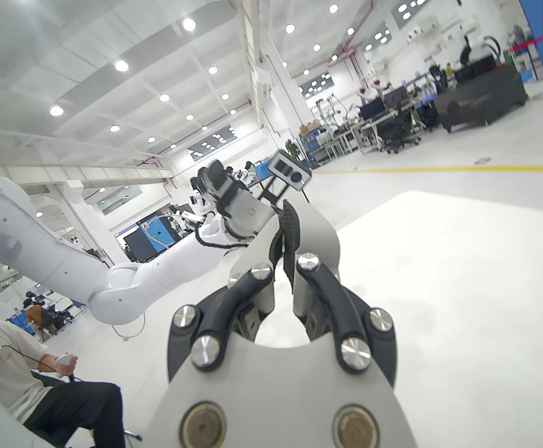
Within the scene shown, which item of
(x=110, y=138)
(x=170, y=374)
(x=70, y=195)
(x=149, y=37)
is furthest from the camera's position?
(x=110, y=138)

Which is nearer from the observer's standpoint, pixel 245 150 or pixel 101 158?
pixel 101 158

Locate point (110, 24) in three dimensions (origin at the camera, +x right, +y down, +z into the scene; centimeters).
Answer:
(-207.2, -243.4, 231.6)

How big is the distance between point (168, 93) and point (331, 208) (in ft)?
13.935

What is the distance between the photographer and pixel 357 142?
198.36 inches

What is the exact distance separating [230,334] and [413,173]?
10.241 feet

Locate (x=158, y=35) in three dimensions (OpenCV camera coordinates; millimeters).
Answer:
(-1707, -2697, 2867)

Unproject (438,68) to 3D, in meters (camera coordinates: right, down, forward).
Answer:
(2.645, -2.298, 2.975)

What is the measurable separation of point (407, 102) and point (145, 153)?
698.5 centimetres

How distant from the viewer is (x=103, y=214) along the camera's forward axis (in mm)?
6045

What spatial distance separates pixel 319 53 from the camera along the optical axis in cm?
565.3

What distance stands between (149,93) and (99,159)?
8.152ft

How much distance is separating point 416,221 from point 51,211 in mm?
6898

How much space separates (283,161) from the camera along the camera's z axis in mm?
301

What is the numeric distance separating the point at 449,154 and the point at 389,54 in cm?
415.5

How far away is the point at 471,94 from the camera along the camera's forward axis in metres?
2.527

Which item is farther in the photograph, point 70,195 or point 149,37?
point 70,195

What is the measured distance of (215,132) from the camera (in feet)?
21.337

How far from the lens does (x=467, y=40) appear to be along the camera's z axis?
7.805 feet

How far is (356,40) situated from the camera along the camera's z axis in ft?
18.141

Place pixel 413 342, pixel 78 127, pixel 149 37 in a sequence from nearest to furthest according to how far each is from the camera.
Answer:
pixel 413 342 → pixel 149 37 → pixel 78 127

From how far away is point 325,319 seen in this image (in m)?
0.071

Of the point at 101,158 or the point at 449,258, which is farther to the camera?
the point at 101,158
